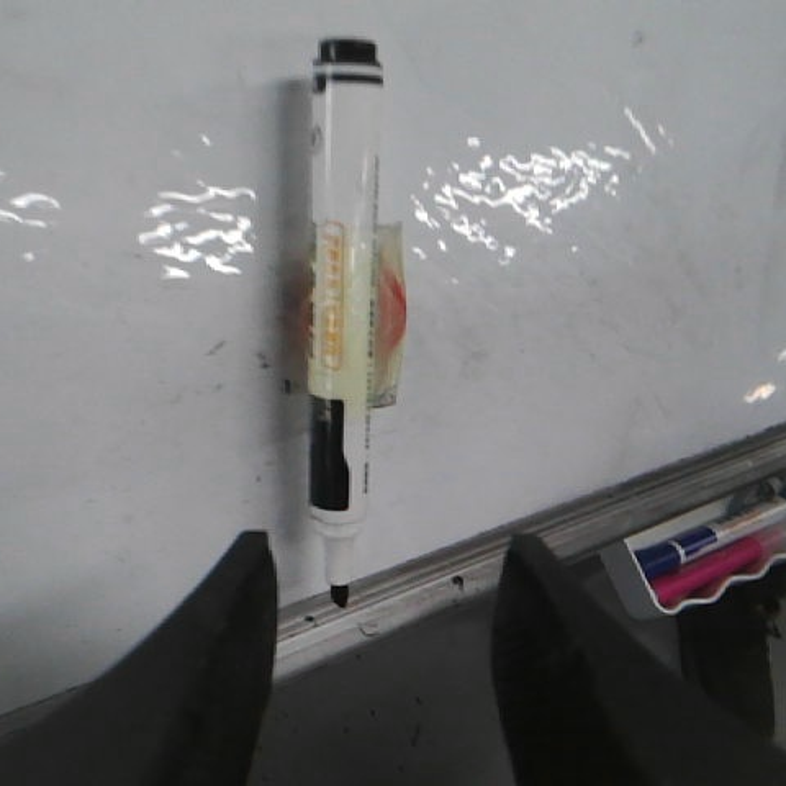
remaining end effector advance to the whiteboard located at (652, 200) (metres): 0.16
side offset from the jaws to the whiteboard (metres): 0.09 to the right
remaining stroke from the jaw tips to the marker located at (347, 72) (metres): 0.08
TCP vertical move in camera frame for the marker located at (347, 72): up
